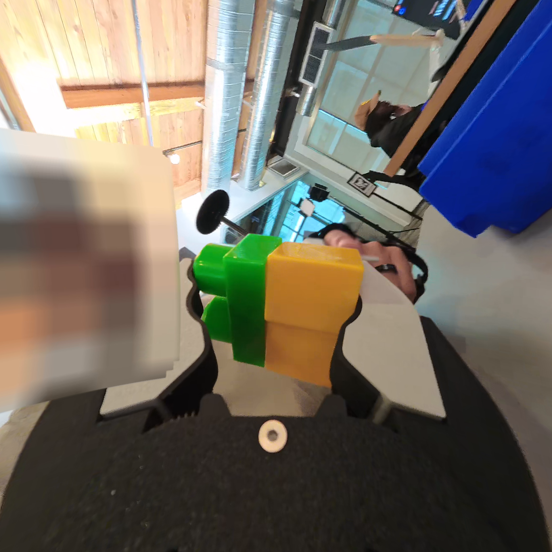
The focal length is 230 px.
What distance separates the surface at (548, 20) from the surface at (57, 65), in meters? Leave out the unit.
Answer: 2.90
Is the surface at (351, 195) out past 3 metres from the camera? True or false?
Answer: true
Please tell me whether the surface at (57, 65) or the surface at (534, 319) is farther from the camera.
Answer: surface at (57, 65)
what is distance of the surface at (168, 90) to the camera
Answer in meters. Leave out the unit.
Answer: 2.55
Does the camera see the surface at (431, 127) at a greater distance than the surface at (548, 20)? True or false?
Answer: true
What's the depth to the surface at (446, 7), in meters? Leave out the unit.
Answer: 2.42
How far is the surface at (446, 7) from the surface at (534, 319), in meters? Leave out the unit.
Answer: 3.96
